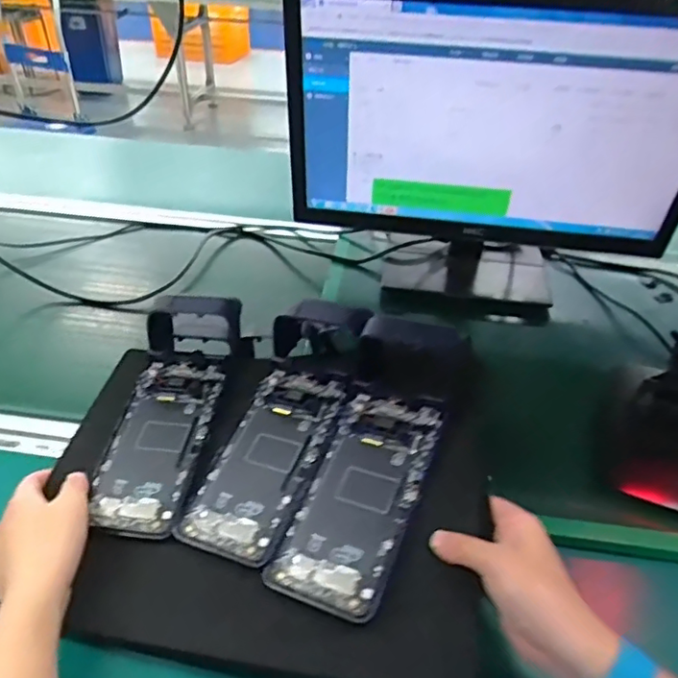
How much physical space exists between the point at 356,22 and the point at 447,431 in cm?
39.3

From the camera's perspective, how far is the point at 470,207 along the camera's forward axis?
703 millimetres

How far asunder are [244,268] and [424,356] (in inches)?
17.59

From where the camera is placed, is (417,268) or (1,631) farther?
(417,268)

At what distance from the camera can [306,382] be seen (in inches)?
19.30

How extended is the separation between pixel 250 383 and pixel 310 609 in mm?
200

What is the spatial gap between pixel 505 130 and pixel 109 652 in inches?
37.44

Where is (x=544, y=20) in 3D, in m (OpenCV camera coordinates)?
(0.180, -0.279, 0.508)

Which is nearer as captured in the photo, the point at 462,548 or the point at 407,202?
the point at 462,548

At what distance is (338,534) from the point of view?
394mm

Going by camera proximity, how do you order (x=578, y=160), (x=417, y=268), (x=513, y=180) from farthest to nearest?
(x=513, y=180), (x=578, y=160), (x=417, y=268)

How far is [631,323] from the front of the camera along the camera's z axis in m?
0.722

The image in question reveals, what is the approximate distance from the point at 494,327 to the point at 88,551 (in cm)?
51.7

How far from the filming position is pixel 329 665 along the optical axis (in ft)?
1.148

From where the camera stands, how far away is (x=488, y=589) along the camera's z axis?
35.1cm

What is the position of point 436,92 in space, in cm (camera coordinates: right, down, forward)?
(17.4, -43.9, 103.4)

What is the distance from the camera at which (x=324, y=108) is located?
619 millimetres

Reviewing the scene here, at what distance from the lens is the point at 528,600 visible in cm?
33.8

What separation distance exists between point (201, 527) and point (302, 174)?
1.399 ft

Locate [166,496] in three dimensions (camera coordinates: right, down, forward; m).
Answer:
(-0.131, 0.119, 0.441)

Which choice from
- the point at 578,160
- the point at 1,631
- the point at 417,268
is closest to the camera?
the point at 1,631

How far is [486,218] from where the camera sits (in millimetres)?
714

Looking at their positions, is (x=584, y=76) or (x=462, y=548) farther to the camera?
(x=584, y=76)
